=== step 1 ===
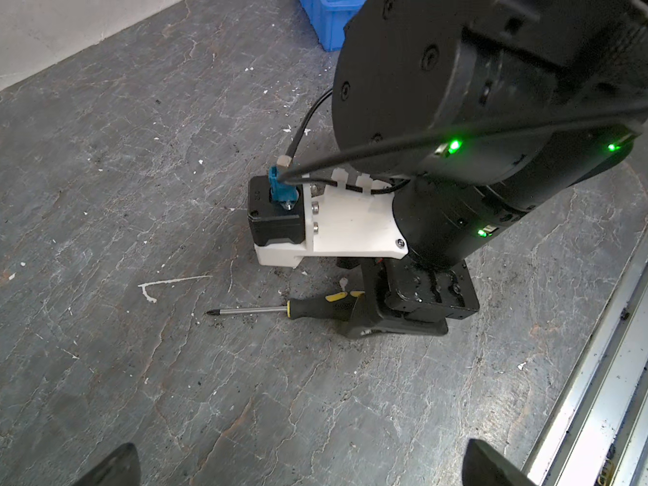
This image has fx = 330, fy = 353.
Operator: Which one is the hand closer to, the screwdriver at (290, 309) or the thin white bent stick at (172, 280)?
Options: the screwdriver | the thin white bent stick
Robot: the screwdriver
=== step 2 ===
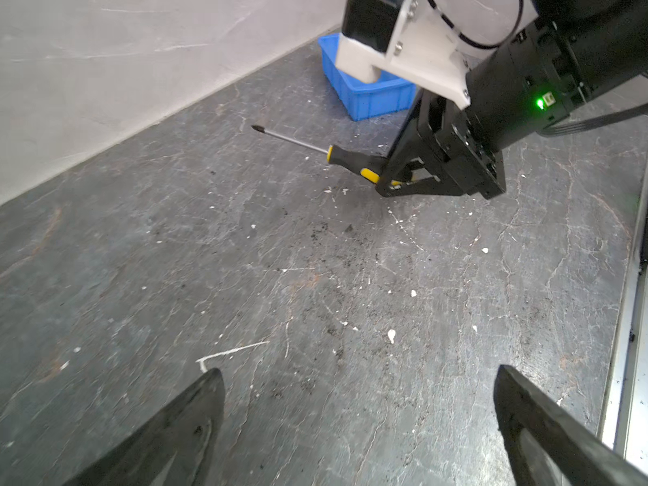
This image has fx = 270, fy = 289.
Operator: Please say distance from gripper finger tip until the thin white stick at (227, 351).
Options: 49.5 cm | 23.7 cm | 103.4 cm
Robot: 23.7 cm
